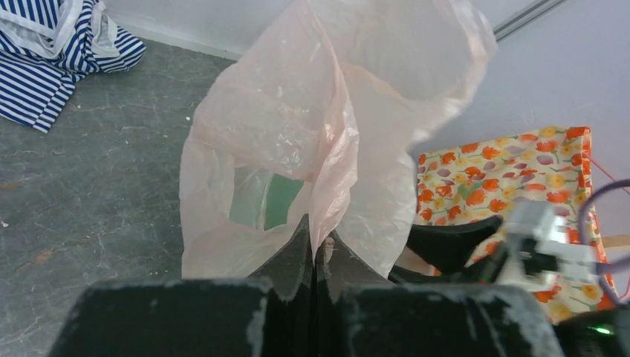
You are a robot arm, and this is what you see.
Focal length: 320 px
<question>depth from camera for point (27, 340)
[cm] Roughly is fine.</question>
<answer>37 centimeters.</answer>
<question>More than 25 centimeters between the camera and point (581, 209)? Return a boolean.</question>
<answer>True</answer>
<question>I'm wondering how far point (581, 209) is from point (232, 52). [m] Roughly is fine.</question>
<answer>0.73 meters.</answer>
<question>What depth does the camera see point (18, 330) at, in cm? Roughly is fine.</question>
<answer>37 centimeters.</answer>
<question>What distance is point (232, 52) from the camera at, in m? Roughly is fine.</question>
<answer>0.68 meters.</answer>
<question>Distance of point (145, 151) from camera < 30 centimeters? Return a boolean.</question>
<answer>False</answer>
